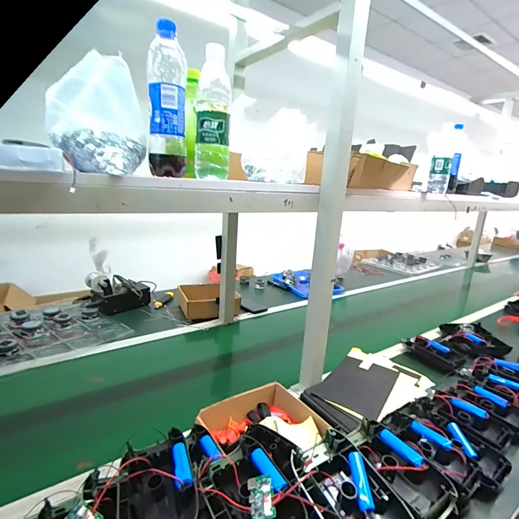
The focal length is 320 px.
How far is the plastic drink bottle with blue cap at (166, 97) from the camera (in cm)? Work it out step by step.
Edge pixels: (165, 18), (165, 177)
Real size ~ 26.8 cm
Size in pixels = 177 - 18 = 159 px
Depth = focal length * real size / size in pixels = 320 * 26.8 / 159 = 53.9 cm
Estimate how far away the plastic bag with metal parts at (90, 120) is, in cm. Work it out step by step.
Edge pixels: (95, 49), (95, 173)
Real size ~ 19.3 cm
Size in pixels = 173 - 49 = 124 px
Depth = focal length * real size / size in pixels = 320 * 19.3 / 124 = 49.8 cm
